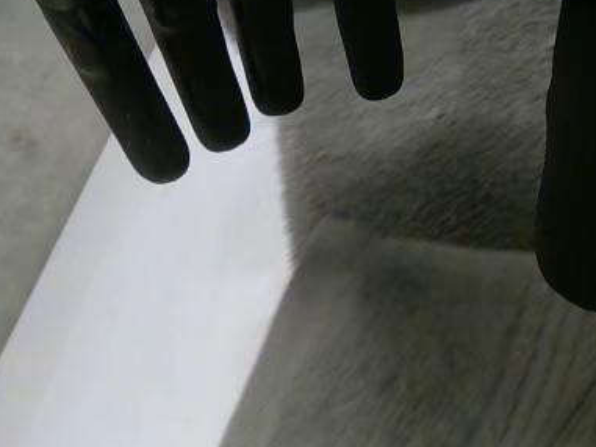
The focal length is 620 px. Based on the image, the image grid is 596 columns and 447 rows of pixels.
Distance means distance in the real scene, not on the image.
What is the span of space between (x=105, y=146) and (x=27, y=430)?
1.085 ft

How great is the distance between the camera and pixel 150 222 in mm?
512

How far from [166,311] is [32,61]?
0.39 meters

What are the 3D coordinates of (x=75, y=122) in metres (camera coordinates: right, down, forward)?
(-0.241, -0.110, 0.696)

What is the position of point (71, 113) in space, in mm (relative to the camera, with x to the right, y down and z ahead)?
(-245, -120, 695)

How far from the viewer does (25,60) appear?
67.4 cm

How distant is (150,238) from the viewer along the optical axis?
1.629 ft

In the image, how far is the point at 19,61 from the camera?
67.1 centimetres

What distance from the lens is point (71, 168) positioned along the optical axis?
682mm

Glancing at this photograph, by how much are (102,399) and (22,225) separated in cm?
28.0

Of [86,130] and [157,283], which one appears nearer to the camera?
[157,283]

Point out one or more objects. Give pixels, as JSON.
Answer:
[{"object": "towel", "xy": [515, 446]}]

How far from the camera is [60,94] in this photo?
0.69 metres

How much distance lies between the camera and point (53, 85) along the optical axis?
68.8 centimetres

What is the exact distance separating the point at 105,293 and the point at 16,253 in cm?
17.5

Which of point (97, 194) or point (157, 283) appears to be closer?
point (157, 283)

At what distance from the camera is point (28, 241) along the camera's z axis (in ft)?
2.10
